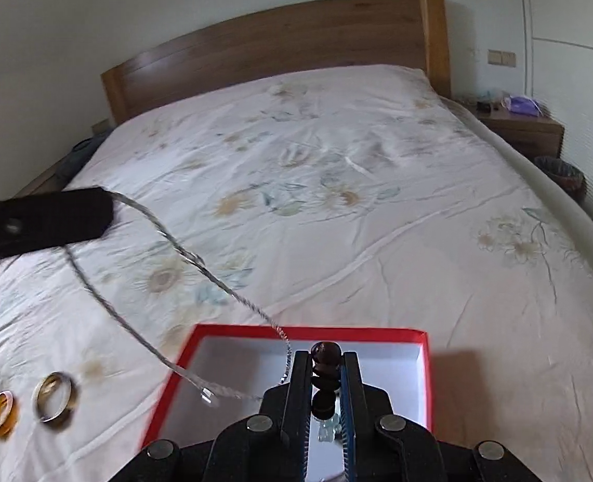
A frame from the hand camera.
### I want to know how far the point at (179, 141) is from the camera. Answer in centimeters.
106.5

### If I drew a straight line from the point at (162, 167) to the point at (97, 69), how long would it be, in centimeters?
131.3

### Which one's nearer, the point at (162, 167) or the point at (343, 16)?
point at (162, 167)

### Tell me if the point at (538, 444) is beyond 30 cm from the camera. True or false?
false

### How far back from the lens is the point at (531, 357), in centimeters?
20.0

